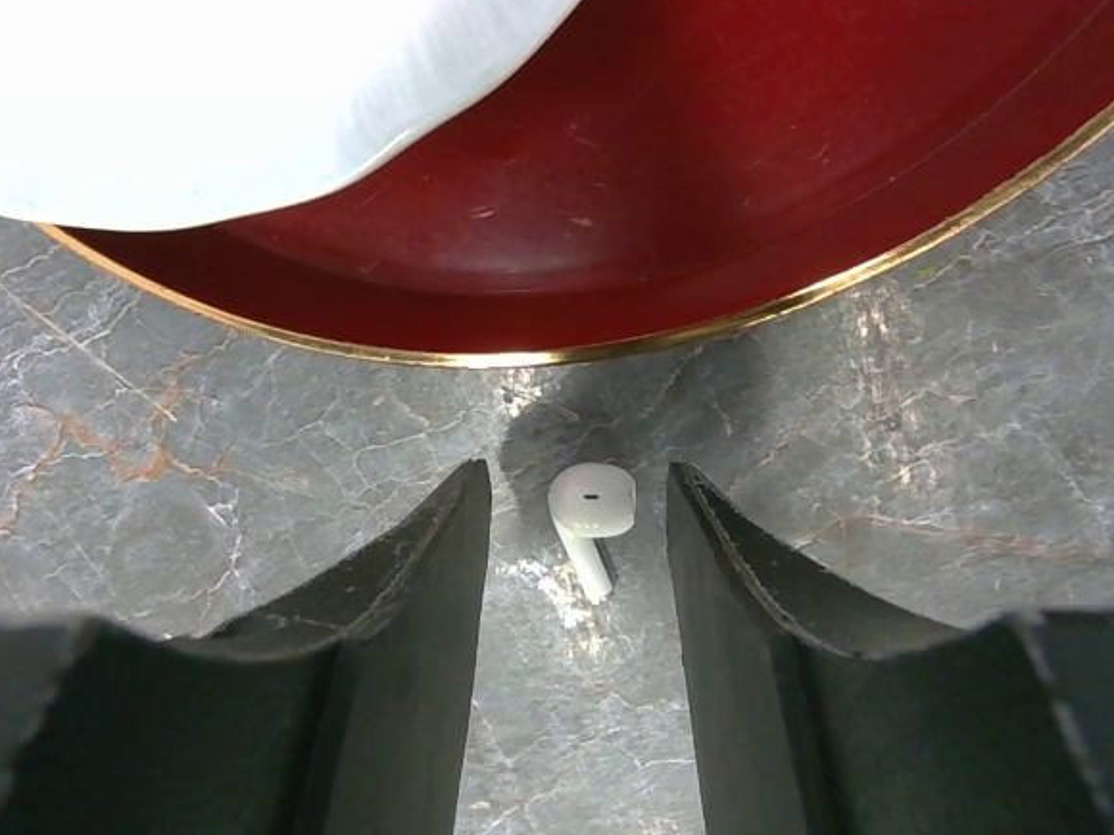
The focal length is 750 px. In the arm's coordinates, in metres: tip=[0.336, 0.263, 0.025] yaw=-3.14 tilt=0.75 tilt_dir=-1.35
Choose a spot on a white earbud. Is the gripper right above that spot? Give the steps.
White earbud: at (588, 494)
Going straight down, the gripper lands at: (586, 470)
Gap right in the picture ~ 0.002 m
Gap up in the picture ~ -0.004 m
Picture right, in the arm's axes = (cos(yaw), sin(yaw)) = (cos(-3.14), sin(-3.14)) = (-1.000, -0.002)
Picture up, in the arm's axes = (-sin(yaw), cos(yaw)) = (0.002, -1.000)
Move = gap right * picture right + gap up * picture up = 0.002 * (-1.000, -0.002) + (-0.004) * (0.002, -1.000) = (-0.002, 0.004) m
Target = tip + move = (0.336, 0.263) + (-0.002, 0.004) = (0.334, 0.267) m
Distance to move = sqrt((-0.002)**2 + 0.004**2) = 0.004 m
Lined up (within 0.02 m)? 0.004 < 0.02, so yes
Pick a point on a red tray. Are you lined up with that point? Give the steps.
Red tray: at (786, 100)
Going straight down, the gripper lands at: (586, 470)
Gap right in the picture ~ 0.039 m
Gap up in the picture ~ 0.072 m
Picture right, in the arm's axes = (cos(yaw), sin(yaw)) = (cos(-3.14), sin(-3.14)) = (-1.000, -0.002)
Picture up, in the arm's axes = (-sin(yaw), cos(yaw)) = (0.002, -1.000)
Move = gap right * picture right + gap up * picture up = 0.039 * (-1.000, -0.002) + 0.072 * (0.002, -1.000) = (-0.039, -0.072) m
Target = tip + move = (0.336, 0.263) + (-0.039, -0.072) = (0.297, 0.191) m
Distance to move = sqrt((-0.039)**2 + (-0.072)**2) = 0.082 m
Lined up (within 0.02 m)? 0.082 >= 0.02, so no
